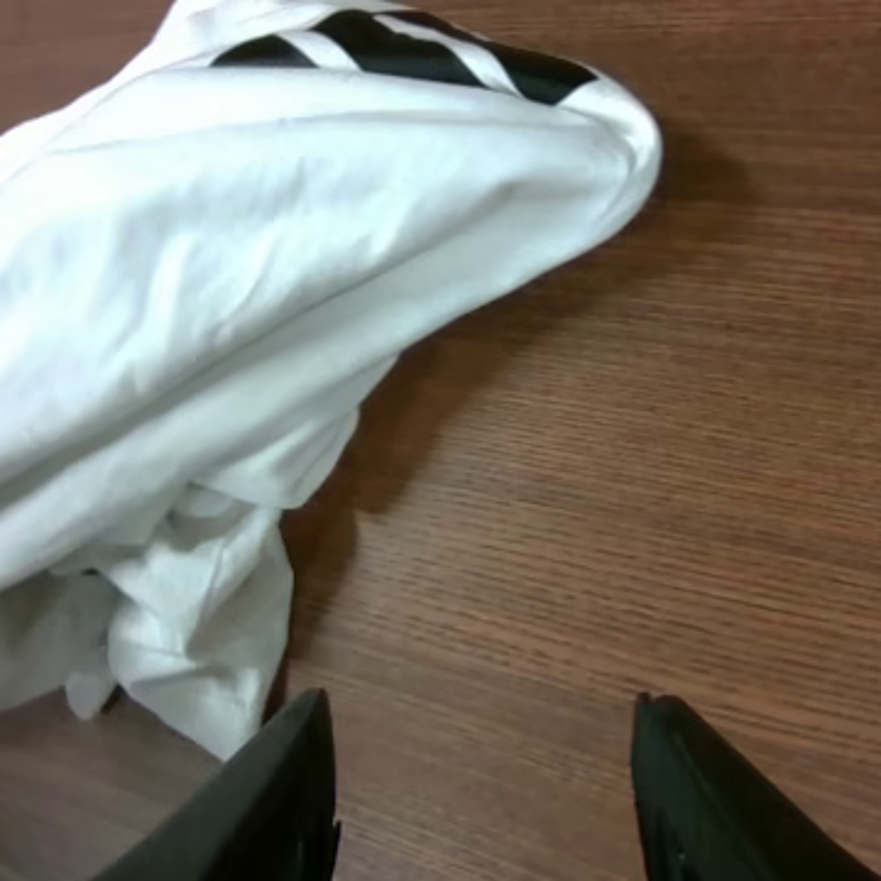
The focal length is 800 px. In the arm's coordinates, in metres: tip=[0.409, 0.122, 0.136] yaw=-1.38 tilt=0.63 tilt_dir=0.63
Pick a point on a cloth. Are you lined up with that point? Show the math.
Cloth: pixel (338, 167)
Spot straight below the gripper: (650, 621)
Offset right in the image ≈ -0.070 m
Offset up in the image ≈ 0.117 m
Image right, in the arm's axes = (cos(yaw), sin(yaw)) = (cos(-1.38), sin(-1.38)) = (0.190, -0.982)
Image up, in the arm's axes = (-sin(yaw), cos(yaw)) = (0.982, 0.190)
Move = offset right * image right + offset up * image up = -0.070 * (0.190, -0.982) + 0.117 * (0.982, 0.190) = (0.102, 0.091) m
New position = tip + move = (0.409, 0.122) + (0.102, 0.091) = (0.511, 0.213) m
Distance to move = sqrt(0.102^2 + 0.091^2) = 0.137 m
Lined up (within 0.02 m)? 0.137 >= 0.02, so no
